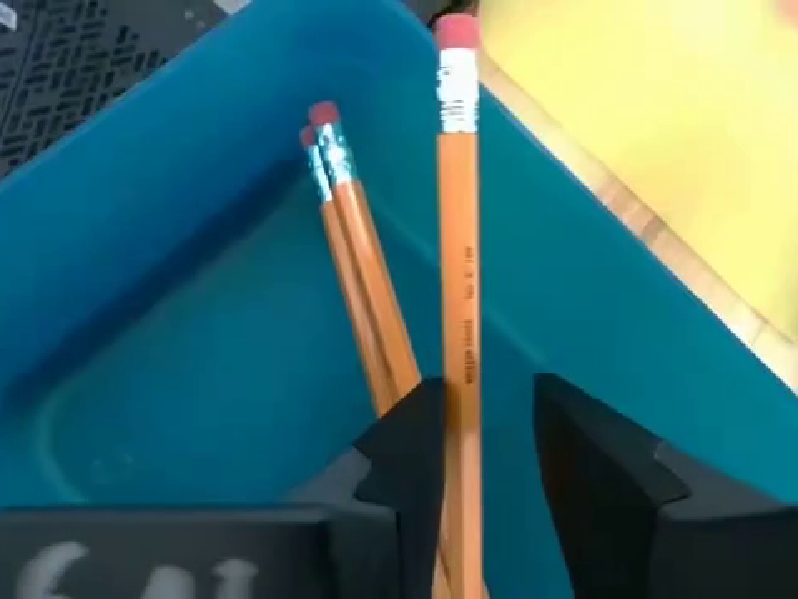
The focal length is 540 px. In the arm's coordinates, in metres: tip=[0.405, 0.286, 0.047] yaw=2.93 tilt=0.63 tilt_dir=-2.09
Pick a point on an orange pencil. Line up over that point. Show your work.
Orange pencil: pixel (458, 233)
Where the gripper would land: (438, 411)
Error right in the picture: about -0.011 m (measured parallel to the ground, though from here the point appears right of the landing spot)
Error up in the picture: about 0.026 m
Picture right, in the arm's axes = (cos(yaw), sin(yaw)) = (cos(2.93), sin(2.93)) = (-0.978, 0.210)
Picture up, in the arm's axes = (-sin(yaw), cos(yaw)) = (-0.210, -0.978)
Move = error right * picture right + error up * picture up = -0.011 * (-0.978, 0.210) + 0.026 * (-0.210, -0.978) = (0.005, -0.028) m
Goal = tip + move = (0.405, 0.286) + (0.005, -0.028) = (0.410, 0.258) m
Distance to move = sqrt(0.005^2 + (-0.028)^2) = 0.028 m
Lined up before moving (within 0.02 m)? 0.028 >= 0.02, so no
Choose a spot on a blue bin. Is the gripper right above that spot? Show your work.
Blue bin: pixel (150, 333)
Where the gripper would land: (438, 411)
Error right in the picture: about -0.078 m
Error up in the picture: about 0.018 m
Picture right, in the arm's axes = (cos(yaw), sin(yaw)) = (cos(2.93), sin(2.93)) = (-0.978, 0.210)
Picture up, in the arm's axes = (-sin(yaw), cos(yaw)) = (-0.210, -0.978)
Move = error right * picture right + error up * picture up = -0.078 * (-0.978, 0.210) + 0.018 * (-0.210, -0.978) = (0.073, -0.034) m
Goal = tip + move = (0.405, 0.286) + (0.073, -0.034) = (0.478, 0.252) m
Distance to move = sqrt(0.073^2 + (-0.034)^2) = 0.081 m
Lined up (within 0.02 m)? 0.081 >= 0.02, so no
